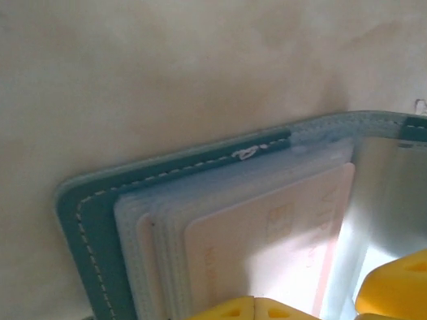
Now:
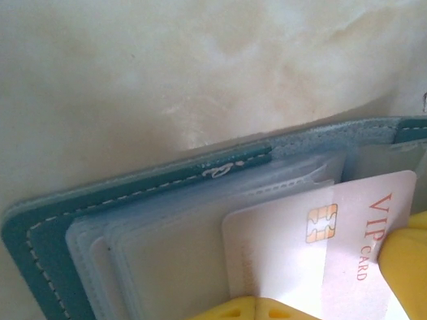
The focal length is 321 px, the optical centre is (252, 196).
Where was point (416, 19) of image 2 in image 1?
[415, 34]
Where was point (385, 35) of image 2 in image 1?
[391, 45]
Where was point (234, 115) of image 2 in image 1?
[267, 104]
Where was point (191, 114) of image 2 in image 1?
[234, 99]
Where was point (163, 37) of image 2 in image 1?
[222, 28]
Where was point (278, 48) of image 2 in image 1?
[309, 47]
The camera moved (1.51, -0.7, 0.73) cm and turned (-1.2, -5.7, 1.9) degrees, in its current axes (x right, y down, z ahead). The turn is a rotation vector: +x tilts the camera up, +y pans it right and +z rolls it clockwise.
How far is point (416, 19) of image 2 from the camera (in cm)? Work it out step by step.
Match in image 1: (415, 34)
Lens distortion: small
With the camera's turn undone = (415, 34) rotated by (1.2, 5.7, -1.9) degrees = (454, 9)
Disparity in x = 454 - 416 = 38 px
Pixels from centre = 454 - 252 = 202 px
Depth = (focal length * move right - pixels from centre * move ahead) / disparity = (321 * 1.51 - 202 * 0.73) / 38 = (484.71 - 147.46) / 38 = 337.25 / 38 = 8.9 cm
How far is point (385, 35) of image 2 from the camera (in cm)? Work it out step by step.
Match in image 1: (391, 45)
Lens distortion: small
With the camera's turn undone = (391, 45) rotated by (1.2, 5.7, -1.9) degrees = (427, 24)
Disparity in x = 427 - 385 = 42 px
Pixels from centre = 427 - 252 = 175 px
Depth = (focal length * move right - pixels from centre * move ahead) / disparity = (321 * 1.51 - 175 * 0.73) / 42 = (484.71 - 127.75) / 42 = 356.96 / 42 = 8.5 cm
